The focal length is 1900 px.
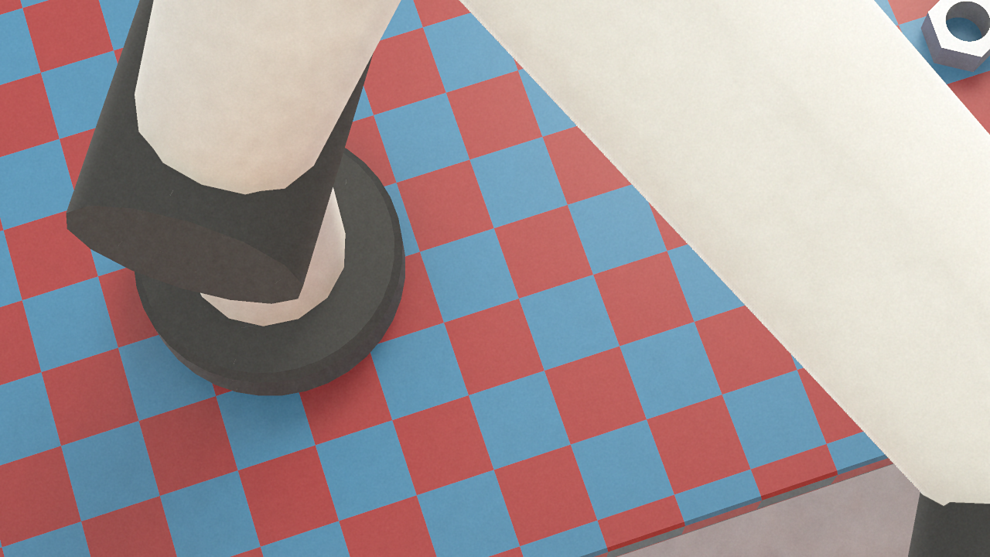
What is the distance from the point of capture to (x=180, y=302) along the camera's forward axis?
980mm

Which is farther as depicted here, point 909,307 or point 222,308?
point 222,308

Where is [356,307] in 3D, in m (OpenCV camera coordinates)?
(-0.072, 0.015, 0.978)

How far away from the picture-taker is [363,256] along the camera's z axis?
38.85 inches

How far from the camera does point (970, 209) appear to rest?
50.4cm

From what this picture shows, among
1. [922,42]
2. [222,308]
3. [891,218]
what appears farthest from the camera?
[922,42]

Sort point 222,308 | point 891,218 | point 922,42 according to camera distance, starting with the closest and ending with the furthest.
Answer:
point 891,218 → point 222,308 → point 922,42

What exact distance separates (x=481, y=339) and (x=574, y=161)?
11.3cm

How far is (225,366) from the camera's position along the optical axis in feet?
3.180

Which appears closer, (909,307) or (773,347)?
(909,307)

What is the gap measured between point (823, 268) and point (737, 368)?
50.2 cm

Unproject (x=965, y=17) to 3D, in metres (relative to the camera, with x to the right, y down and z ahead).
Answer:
(0.264, -0.146, 1.062)

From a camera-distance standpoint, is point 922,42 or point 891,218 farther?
point 922,42

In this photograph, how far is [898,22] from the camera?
1.063 metres

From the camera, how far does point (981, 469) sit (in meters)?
0.527

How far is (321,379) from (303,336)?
2.8 cm

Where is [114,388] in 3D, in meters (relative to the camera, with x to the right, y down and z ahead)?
(-0.201, 0.058, 1.002)

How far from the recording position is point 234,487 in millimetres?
985

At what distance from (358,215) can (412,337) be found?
0.072 m

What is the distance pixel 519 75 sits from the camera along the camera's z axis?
1.056 m

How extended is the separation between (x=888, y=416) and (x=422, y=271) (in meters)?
0.515

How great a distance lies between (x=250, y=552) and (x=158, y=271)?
0.188 meters

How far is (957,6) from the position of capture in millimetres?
1050
